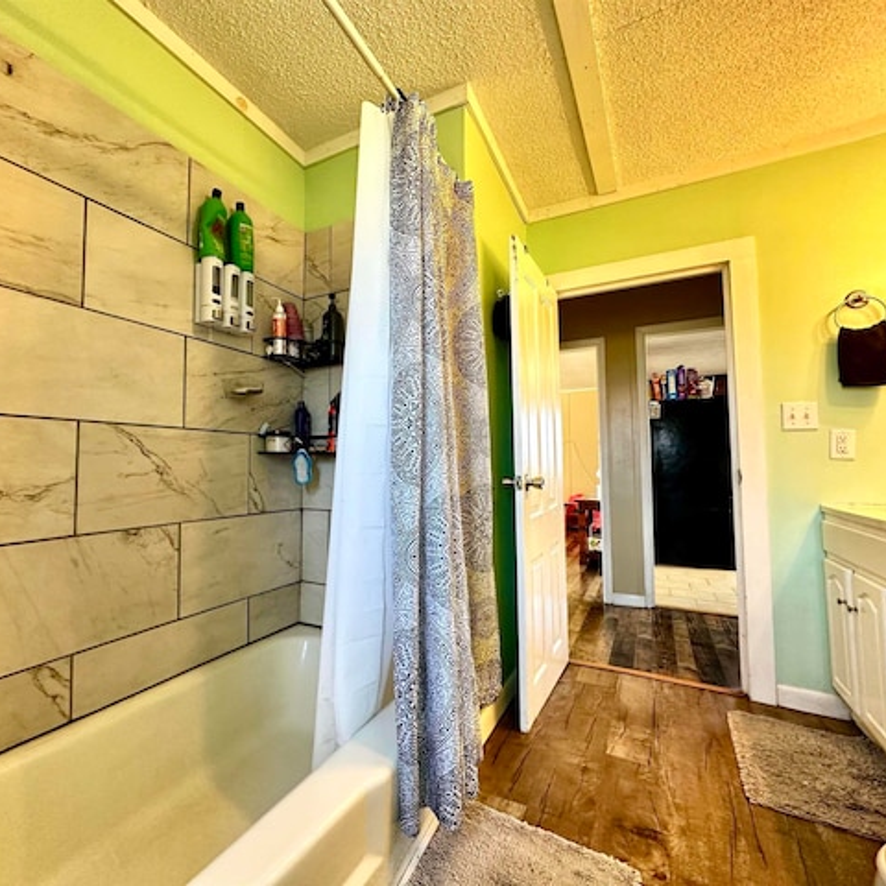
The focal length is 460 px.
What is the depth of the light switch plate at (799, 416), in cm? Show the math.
Opposite edges: (780, 415), (818, 415)
Real size ≈ 16.0 cm
Size in pixels = 818 − 780 = 38 px
Distance = focal length × real size / size in pixels = 460 × 16.0 / 38 = 193.7 cm
